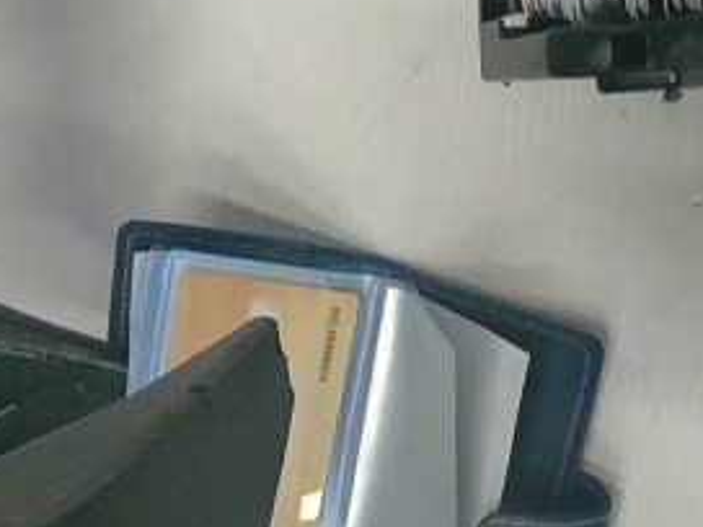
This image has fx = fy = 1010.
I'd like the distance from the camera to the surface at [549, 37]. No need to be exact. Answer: 0.21 metres
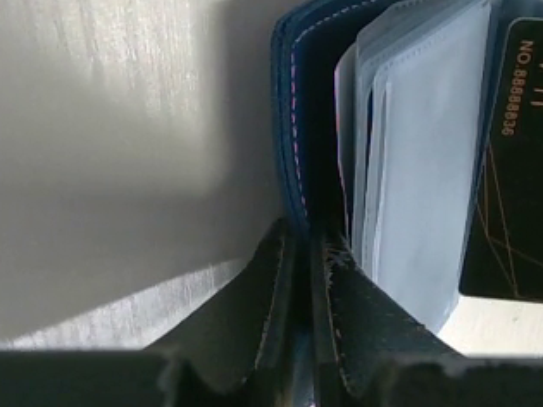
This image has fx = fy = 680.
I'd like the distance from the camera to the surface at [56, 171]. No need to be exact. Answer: 0.11 metres
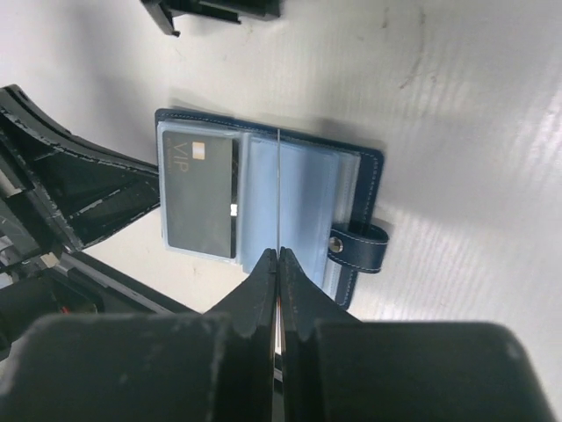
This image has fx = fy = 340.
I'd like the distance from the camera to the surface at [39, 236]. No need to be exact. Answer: 0.20 metres
